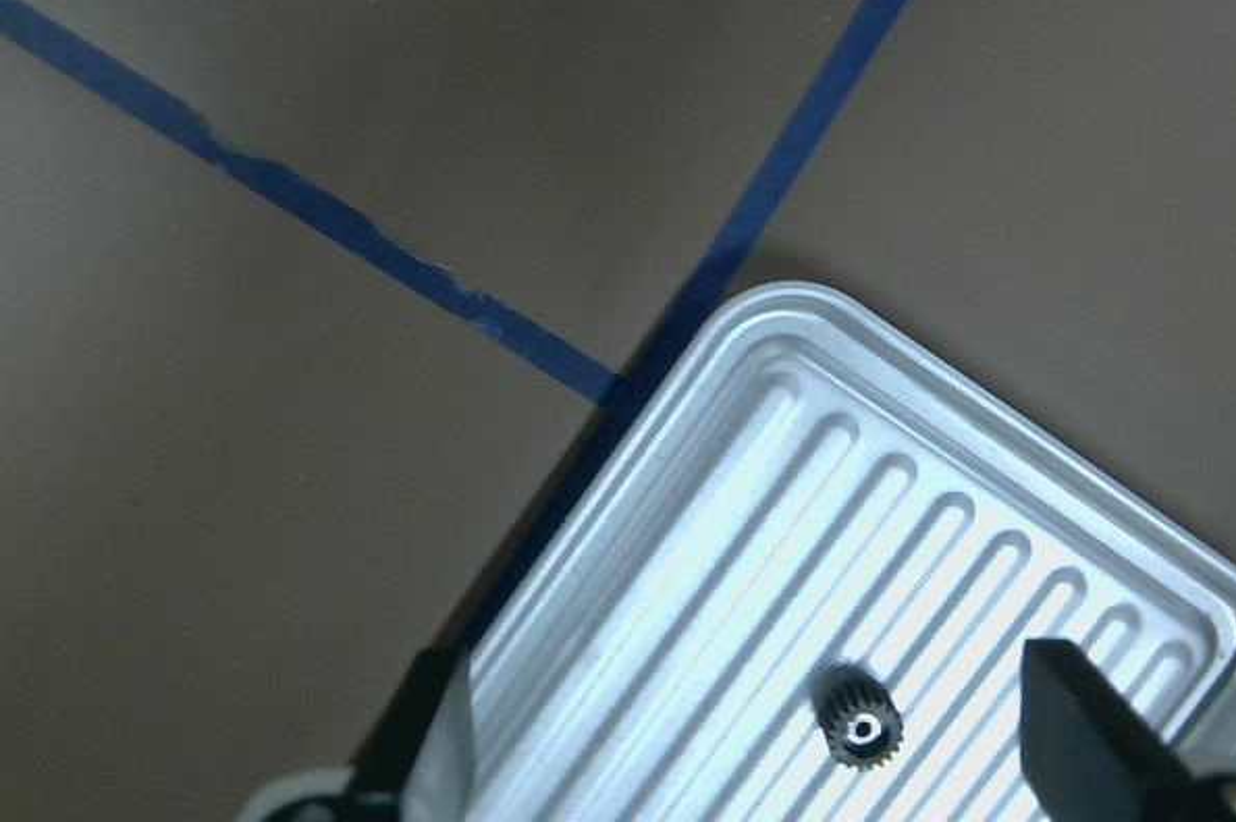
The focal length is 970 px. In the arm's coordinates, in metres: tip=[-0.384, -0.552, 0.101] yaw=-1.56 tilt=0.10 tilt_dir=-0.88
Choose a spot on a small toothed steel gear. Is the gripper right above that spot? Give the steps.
Small toothed steel gear: pixel (861, 723)
Spot straight below the gripper: (686, 519)
Error right in the image ~ 0.045 m
Error up in the image ~ -0.056 m
Image right, in the arm's axes = (cos(yaw), sin(yaw)) = (cos(-1.56), sin(-1.56)) = (0.011, -1.000)
Image up, in the arm's axes = (-sin(yaw), cos(yaw)) = (1.000, 0.011)
Move = error right * image right + error up * image up = 0.045 * (0.011, -1.000) + (-0.056) * (1.000, 0.011) = (-0.056, -0.046) m
Goal = tip + move = (-0.384, -0.552) + (-0.056, -0.046) = (-0.440, -0.598) m
Length of the move = sqrt((-0.056)**2 + (-0.046)**2) = 0.072 m
Lined up (within 0.02 m)? 0.072 >= 0.02, so no
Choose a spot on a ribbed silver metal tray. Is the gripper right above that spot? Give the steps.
Ribbed silver metal tray: pixel (819, 499)
Spot straight below the gripper: (686, 519)
Error right in the image ~ 0.036 m
Error up in the image ~ 0.004 m
Image right, in the arm's axes = (cos(yaw), sin(yaw)) = (cos(-1.56), sin(-1.56)) = (0.011, -1.000)
Image up, in the arm's axes = (-sin(yaw), cos(yaw)) = (1.000, 0.011)
Move = error right * image right + error up * image up = 0.036 * (0.011, -1.000) + 0.004 * (1.000, 0.011) = (0.004, -0.036) m
Goal = tip + move = (-0.384, -0.552) + (0.004, -0.036) = (-0.380, -0.588) m
Length of the move = sqrt(0.004**2 + (-0.036)**2) = 0.036 m
Lined up (within 0.02 m)? 0.036 >= 0.02, so no
